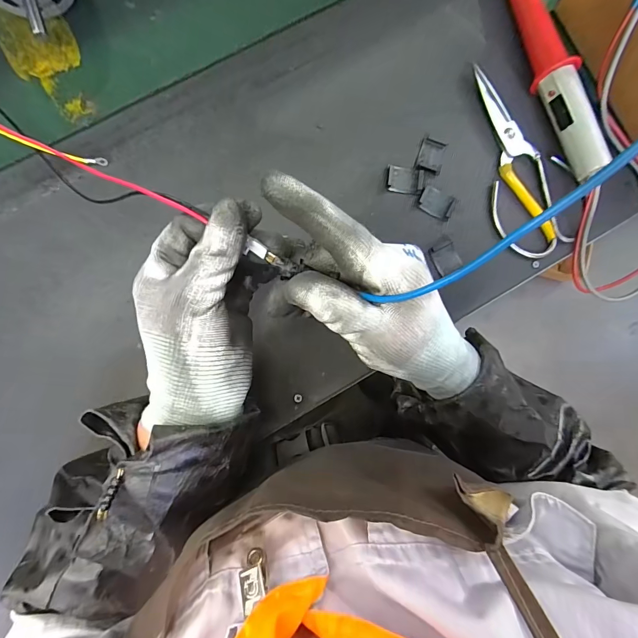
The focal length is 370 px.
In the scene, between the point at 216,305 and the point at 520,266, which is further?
the point at 520,266

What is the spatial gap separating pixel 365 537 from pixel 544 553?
9.4cm

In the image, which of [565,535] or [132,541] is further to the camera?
[132,541]

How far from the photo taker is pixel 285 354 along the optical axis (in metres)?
0.357

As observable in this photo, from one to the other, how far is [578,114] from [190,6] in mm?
394

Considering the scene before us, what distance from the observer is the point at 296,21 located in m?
0.371

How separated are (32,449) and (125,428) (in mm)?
202

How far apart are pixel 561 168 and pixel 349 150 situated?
8.57 inches

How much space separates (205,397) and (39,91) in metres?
0.365

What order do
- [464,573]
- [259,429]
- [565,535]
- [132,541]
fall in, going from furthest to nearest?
[259,429]
[132,541]
[565,535]
[464,573]

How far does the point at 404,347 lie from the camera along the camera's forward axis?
212 millimetres

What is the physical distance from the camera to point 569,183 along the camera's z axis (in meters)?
0.375

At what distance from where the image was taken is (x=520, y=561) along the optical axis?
19.0cm

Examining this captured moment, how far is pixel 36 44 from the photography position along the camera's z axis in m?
0.361

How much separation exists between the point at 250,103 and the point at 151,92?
0.099 metres

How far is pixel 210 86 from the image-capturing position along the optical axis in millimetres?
363

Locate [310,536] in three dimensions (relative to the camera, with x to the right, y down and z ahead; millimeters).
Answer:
(-5, 127, 216)

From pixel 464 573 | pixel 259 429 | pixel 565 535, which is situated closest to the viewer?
pixel 464 573

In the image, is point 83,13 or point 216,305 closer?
point 216,305

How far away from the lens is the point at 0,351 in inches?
13.09

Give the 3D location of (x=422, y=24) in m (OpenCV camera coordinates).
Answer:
(0.104, -0.295, 0.370)

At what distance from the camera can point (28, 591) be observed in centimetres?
23.1

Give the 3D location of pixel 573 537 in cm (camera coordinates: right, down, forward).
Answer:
(14.2, 12.1, 20.5)
